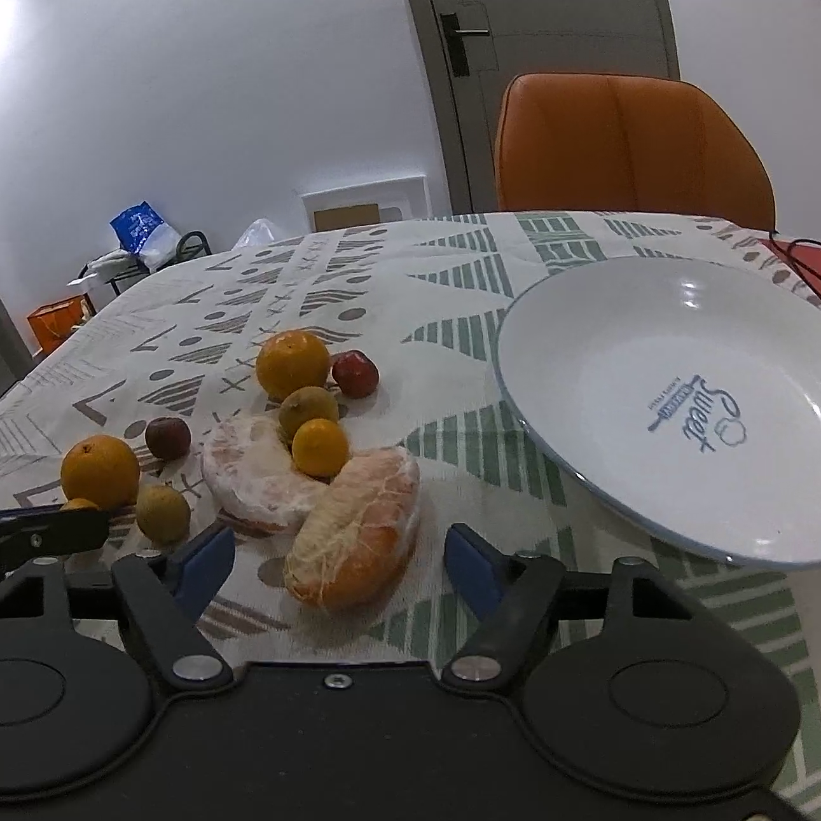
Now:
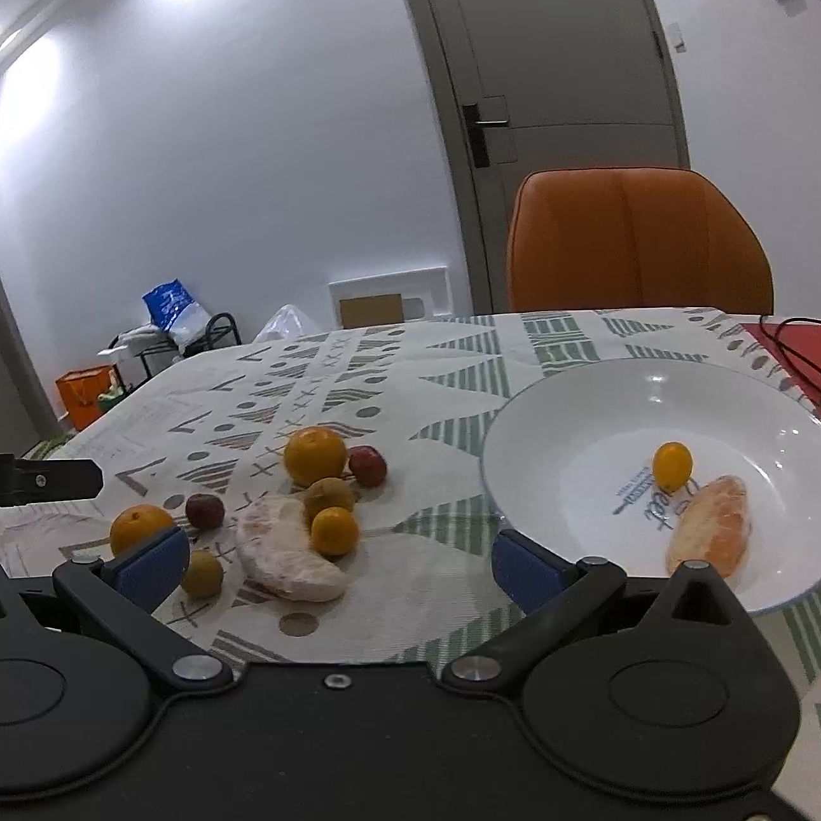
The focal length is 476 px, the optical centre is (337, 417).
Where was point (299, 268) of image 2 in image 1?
[270, 181]
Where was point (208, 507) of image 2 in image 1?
[172, 433]
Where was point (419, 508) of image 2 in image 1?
[420, 423]
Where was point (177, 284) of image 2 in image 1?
[145, 206]
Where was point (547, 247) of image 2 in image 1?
[537, 148]
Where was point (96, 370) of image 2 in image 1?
[68, 302]
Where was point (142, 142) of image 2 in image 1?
[103, 67]
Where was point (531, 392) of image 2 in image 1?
[539, 290]
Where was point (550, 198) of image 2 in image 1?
[539, 99]
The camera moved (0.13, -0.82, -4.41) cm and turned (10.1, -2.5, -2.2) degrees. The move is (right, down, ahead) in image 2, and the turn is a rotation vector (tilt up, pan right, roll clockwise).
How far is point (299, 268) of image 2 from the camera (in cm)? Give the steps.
Same point in image 1: (270, 181)
Lens distortion: too large to triangulate
Depth ~ 183.8 cm
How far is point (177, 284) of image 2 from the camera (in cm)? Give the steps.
Same point in image 1: (145, 206)
Lens distortion: too large to triangulate
Depth ~ 198.7 cm
